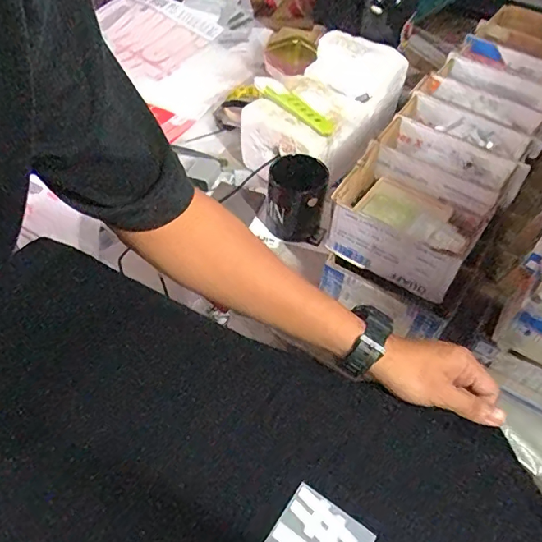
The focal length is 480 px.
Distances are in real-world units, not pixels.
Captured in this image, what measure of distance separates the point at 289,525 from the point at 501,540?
177mm

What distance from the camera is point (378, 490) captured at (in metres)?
0.422

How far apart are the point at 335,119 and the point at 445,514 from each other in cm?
52.5

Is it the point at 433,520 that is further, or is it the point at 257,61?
the point at 257,61

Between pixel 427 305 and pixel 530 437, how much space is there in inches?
7.28

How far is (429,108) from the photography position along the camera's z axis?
666 mm

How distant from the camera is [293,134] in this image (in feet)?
2.255

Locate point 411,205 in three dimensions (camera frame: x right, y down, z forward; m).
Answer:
(0.175, -0.081, 0.598)

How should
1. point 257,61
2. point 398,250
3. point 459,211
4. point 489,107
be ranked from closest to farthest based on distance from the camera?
point 398,250
point 459,211
point 489,107
point 257,61

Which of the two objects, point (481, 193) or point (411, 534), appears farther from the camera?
point (481, 193)

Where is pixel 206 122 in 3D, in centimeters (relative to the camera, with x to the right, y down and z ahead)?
(-12.0, -27.6, 89.5)

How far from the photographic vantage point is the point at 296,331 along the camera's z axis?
42.5 cm

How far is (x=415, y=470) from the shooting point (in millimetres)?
422

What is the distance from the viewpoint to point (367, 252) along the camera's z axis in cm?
55.1

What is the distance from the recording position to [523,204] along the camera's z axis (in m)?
0.635

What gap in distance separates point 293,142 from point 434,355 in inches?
15.07

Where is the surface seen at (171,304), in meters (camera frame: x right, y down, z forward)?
(-0.101, 0.034, 0.487)

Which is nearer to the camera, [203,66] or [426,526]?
[426,526]

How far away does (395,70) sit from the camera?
2.392ft

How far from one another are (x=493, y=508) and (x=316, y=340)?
19.8 cm

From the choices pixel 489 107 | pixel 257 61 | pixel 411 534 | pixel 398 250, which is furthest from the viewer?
pixel 257 61

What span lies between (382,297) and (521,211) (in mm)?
242

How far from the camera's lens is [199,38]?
3.409 feet
